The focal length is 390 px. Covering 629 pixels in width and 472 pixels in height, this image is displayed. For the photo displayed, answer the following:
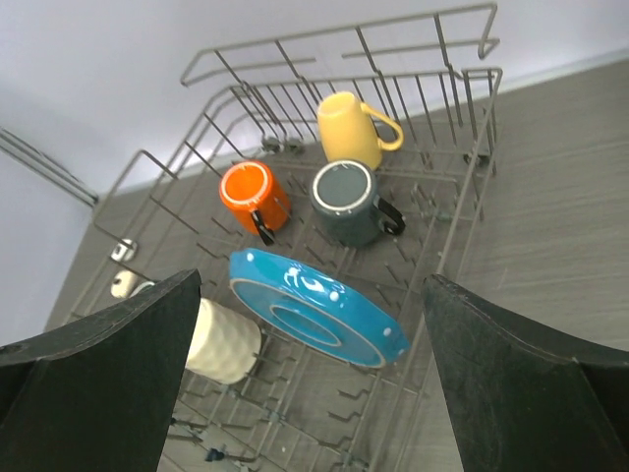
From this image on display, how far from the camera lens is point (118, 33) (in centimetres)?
61.0

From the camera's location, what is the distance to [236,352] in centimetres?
46.4

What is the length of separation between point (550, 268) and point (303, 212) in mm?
353

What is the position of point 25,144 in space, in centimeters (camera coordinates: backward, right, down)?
(-84.6, -64.7, -20.3)

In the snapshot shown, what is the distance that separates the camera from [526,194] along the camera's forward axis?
0.501m

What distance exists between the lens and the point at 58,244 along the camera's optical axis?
902 millimetres

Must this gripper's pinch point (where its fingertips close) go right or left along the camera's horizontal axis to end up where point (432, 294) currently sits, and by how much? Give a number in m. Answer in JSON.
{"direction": "right", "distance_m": 0.044}

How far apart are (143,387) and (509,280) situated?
45.0 centimetres

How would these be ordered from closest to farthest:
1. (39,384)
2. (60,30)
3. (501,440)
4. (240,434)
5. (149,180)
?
(39,384) < (501,440) < (240,434) < (60,30) < (149,180)

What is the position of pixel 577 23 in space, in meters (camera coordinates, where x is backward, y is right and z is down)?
(-0.535, 0.367, -0.299)

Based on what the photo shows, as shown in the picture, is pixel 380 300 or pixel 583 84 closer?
pixel 380 300

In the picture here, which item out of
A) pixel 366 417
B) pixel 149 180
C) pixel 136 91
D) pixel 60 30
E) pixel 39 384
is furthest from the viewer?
pixel 149 180

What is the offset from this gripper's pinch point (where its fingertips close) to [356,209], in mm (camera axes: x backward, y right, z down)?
(-298, 49, -48)

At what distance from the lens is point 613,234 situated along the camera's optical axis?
0.434 metres

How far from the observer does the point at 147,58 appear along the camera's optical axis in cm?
64.5

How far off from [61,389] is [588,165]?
585 mm

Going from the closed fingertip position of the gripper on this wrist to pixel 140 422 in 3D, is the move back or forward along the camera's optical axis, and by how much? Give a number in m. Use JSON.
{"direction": "back", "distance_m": 0.048}

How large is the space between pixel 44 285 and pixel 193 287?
0.918 metres

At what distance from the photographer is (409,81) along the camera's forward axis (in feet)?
2.009

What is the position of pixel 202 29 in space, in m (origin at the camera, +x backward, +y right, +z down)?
(-0.592, -0.176, -0.321)

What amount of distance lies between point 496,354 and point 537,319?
15.74 inches

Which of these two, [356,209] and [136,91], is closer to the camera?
[356,209]

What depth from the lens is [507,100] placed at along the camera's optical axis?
0.586 metres

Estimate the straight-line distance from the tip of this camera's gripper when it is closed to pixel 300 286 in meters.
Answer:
0.160

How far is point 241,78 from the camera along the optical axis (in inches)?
25.96

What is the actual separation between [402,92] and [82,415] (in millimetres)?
642

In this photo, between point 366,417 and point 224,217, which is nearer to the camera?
point 366,417
